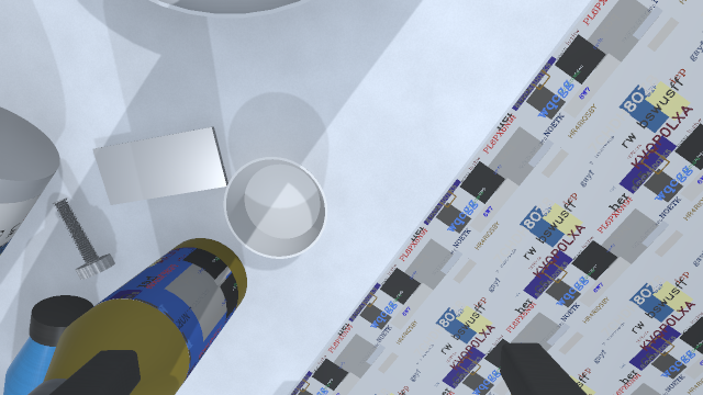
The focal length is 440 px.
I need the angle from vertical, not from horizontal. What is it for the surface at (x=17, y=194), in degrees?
15
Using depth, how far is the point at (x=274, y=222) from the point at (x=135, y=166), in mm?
83
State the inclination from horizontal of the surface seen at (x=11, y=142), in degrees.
90
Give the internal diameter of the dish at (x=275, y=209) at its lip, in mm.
52
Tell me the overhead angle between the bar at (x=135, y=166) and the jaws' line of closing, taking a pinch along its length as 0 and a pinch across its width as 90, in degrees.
9
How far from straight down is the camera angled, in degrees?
16
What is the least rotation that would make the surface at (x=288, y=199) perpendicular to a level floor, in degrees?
90
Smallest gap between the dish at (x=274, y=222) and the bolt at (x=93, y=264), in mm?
82
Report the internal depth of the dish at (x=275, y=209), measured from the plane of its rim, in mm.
14
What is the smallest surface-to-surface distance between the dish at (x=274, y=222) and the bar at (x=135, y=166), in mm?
9
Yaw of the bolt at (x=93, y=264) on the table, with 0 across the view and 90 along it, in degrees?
69
